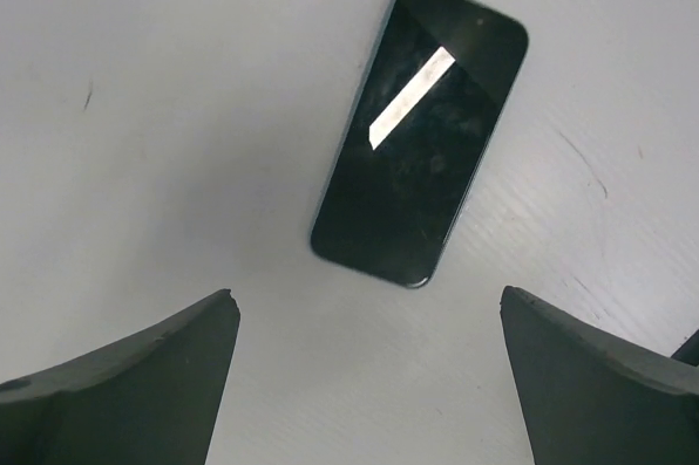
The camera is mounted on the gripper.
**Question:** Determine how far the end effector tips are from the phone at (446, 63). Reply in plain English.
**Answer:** 138 mm from the fingertips.

